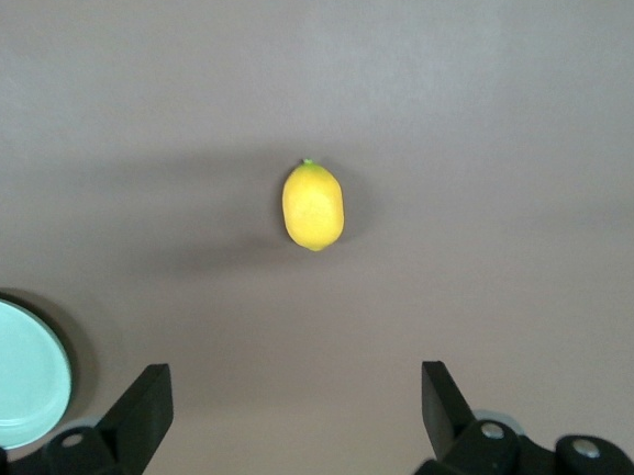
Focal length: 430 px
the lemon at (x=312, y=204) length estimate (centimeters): 9.2
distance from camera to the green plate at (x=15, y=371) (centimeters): 50.1
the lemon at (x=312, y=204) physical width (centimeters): 6.0
